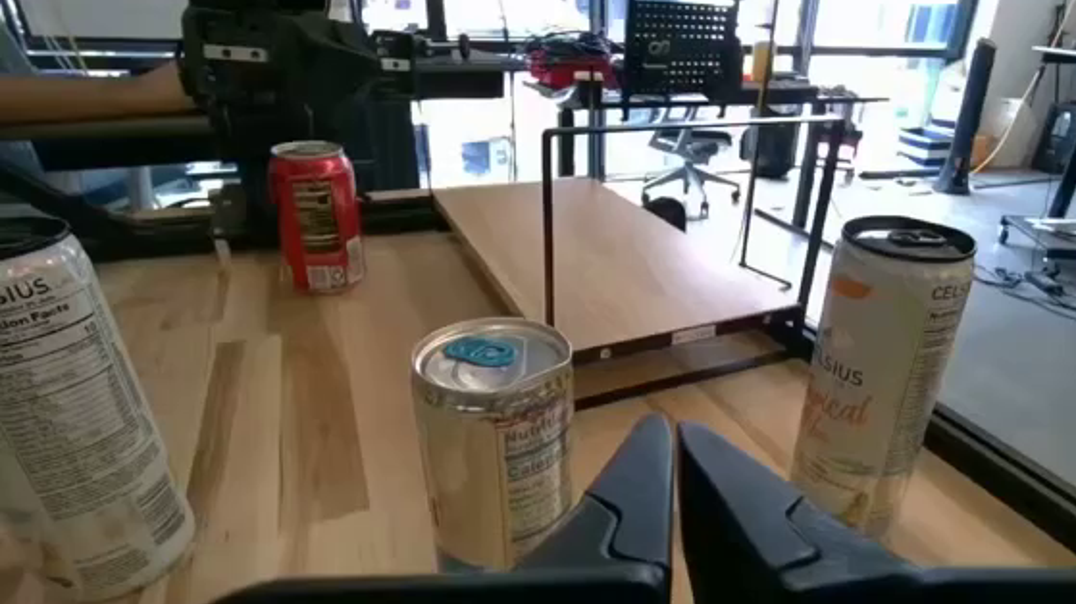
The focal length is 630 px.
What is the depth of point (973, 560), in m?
0.307
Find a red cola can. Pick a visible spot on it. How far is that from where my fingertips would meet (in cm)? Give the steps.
Where the fingertips would meet: at (688, 442), depth ≈ 10.9 cm
Red cola can: at (310, 164), depth ≈ 49.5 cm
Ahead = object depth - fingertip depth = 49.5 - 10.9 = 38.6 cm
Right of the fingertips ≈ -26.3 cm
Down from the fingertips ≈ -15.6 cm
Total distance = sqrt(ahead^2 + right^2 + down^2) = sqrt(38.6^2 + (-26.3)^2 + (-15.6)^2) = 49.2 cm
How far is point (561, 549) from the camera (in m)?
0.062
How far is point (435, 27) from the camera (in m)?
1.462
